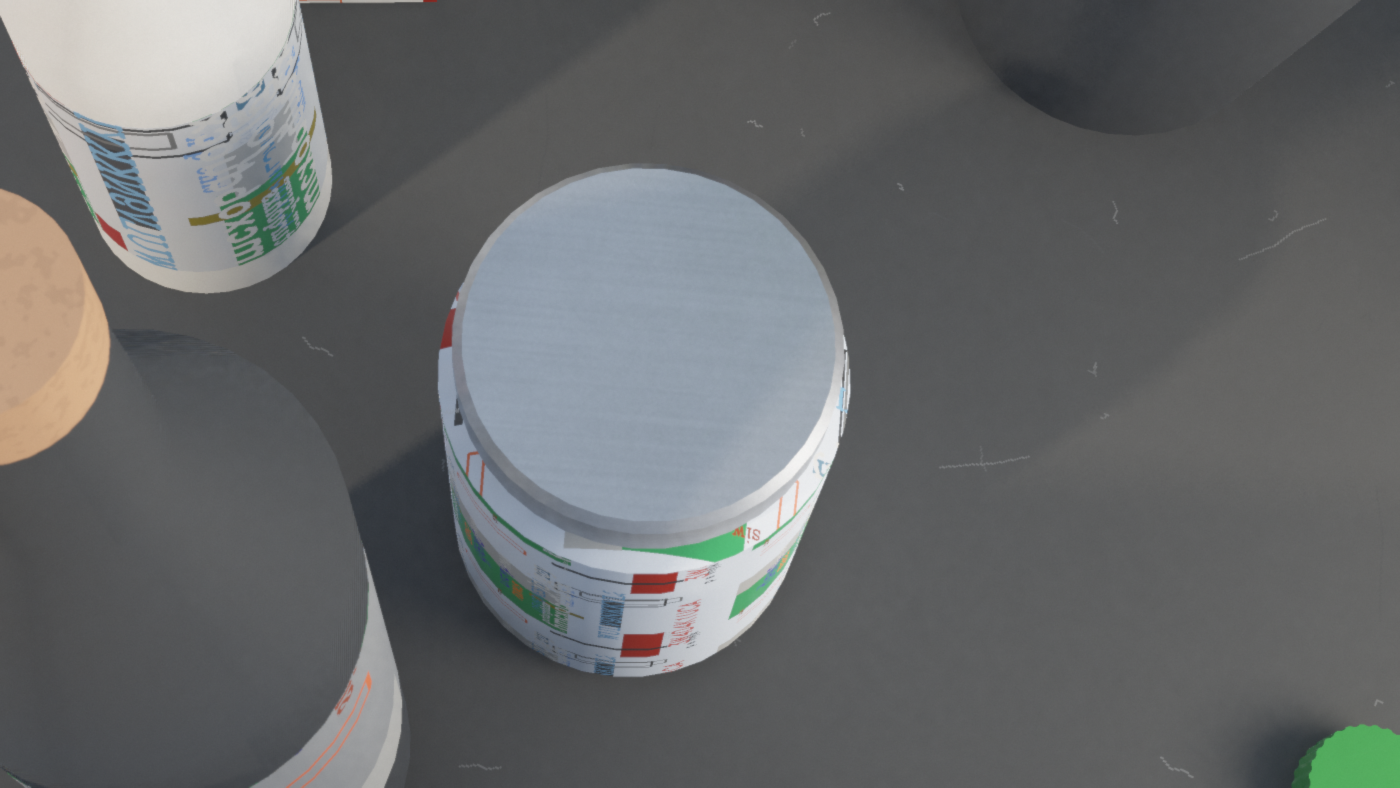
**Which is nearest the camera out of the surface at x=401, y=743 and the jar at x=639, y=414?**
jar at x=639, y=414

**Which is nearest the camera out of the surface at x=116, y=527 and the surface at x=644, y=98?**
surface at x=116, y=527

**Which is nearest the camera out of the surface at x=783, y=341 and the surface at x=1077, y=450?**
surface at x=783, y=341

**How far is the surface at x=512, y=398 from where the picture was taken (inches)? Roughly is fine.**
18

**What is the distance between the camera and the surface at x=476, y=323 (inches)? Roughly is fine.**
18

**Report the point-to-point distance between the jar at x=639, y=414 and the surface at x=116, y=527. In inches, please. Roughly is fine.**
6

